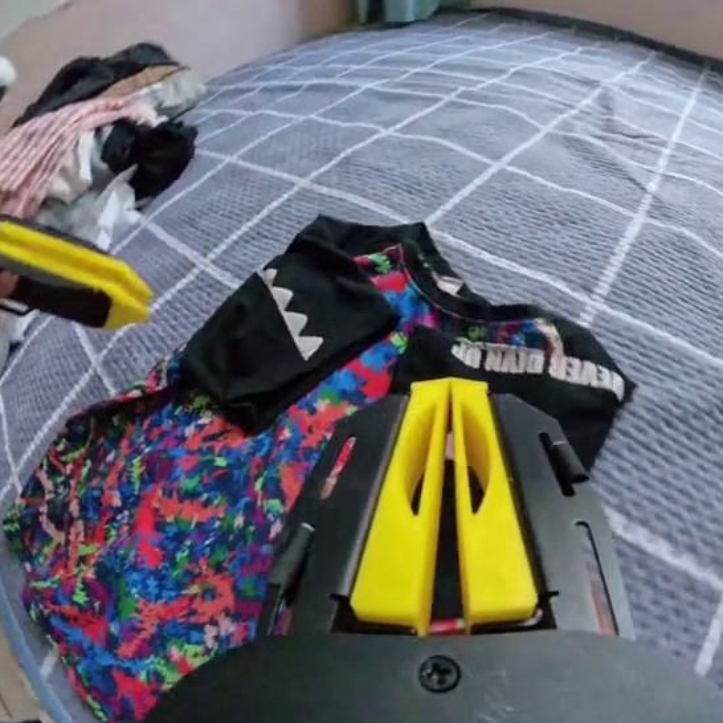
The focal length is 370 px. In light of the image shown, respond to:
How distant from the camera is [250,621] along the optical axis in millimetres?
172

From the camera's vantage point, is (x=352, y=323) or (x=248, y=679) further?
(x=352, y=323)

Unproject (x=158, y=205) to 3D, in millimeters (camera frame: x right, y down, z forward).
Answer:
(-285, -206, 457)

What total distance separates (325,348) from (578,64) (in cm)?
87.1

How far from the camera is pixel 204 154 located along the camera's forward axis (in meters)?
0.522

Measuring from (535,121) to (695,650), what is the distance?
598 mm

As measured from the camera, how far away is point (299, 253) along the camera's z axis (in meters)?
0.288

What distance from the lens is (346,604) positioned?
0.061m

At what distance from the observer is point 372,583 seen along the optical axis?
0.062 m

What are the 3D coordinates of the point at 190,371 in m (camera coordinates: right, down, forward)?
(-0.124, 0.005, 0.259)

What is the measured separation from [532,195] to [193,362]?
0.338 m

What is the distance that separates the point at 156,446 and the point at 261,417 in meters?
0.085

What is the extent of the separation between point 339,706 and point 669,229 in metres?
0.408

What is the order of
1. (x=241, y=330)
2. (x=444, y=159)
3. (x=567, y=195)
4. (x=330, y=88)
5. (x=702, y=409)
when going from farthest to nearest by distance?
(x=330, y=88) > (x=444, y=159) > (x=567, y=195) > (x=241, y=330) > (x=702, y=409)

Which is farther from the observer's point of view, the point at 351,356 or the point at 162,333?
the point at 162,333

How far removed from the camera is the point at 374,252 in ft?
0.973

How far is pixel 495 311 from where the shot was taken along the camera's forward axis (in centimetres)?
22.6

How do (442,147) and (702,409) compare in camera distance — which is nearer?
(702,409)

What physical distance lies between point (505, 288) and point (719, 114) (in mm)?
759

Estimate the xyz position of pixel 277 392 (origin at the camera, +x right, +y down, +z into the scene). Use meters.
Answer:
(-0.055, 0.019, 0.243)

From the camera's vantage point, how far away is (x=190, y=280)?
350 millimetres

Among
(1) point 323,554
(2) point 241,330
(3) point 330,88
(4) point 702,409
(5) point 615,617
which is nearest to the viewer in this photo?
(5) point 615,617

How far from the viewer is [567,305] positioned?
0.791ft
